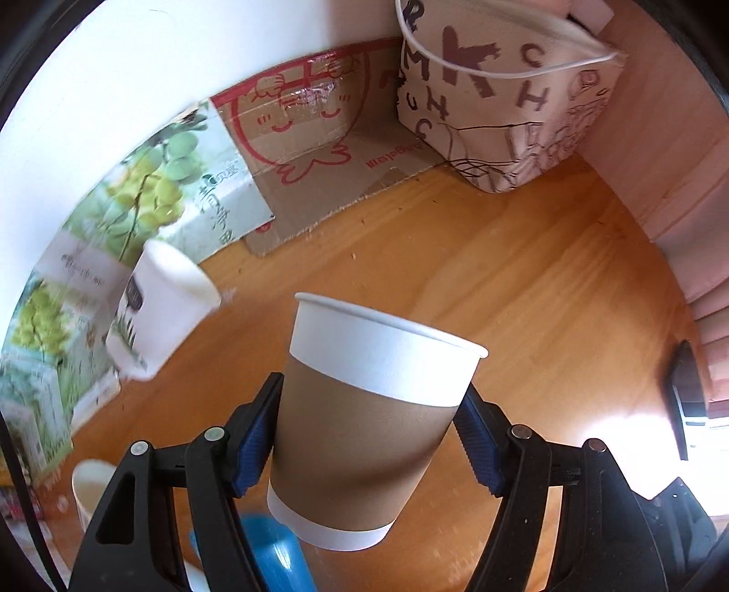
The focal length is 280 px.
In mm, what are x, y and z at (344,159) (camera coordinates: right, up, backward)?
(-19, 132, -230)

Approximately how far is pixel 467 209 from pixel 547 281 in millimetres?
89

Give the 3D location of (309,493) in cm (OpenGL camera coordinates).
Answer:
(-1.7, -5.8, -7.1)

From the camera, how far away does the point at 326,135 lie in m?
0.23

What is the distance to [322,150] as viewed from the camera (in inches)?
9.24

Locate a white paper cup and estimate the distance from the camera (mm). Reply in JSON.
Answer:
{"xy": [159, 313], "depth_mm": 141}

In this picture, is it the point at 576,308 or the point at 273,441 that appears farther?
the point at 576,308

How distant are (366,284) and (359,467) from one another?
0.14m

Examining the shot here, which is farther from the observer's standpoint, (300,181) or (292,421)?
(300,181)

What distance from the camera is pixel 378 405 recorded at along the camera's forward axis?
69 mm

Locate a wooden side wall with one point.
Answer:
(674,150)

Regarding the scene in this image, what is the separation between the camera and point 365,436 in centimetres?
6.9

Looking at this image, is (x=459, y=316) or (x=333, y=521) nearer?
(x=333, y=521)

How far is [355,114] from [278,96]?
85mm

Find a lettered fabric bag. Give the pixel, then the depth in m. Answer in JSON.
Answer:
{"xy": [501, 91], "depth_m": 0.125}

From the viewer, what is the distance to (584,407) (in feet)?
0.52

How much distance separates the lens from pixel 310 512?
0.07m

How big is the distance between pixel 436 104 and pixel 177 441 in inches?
13.50

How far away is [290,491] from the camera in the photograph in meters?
0.07

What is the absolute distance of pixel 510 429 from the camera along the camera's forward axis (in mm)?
72

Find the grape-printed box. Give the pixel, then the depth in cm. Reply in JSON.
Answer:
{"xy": [151, 205], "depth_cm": 17.2}
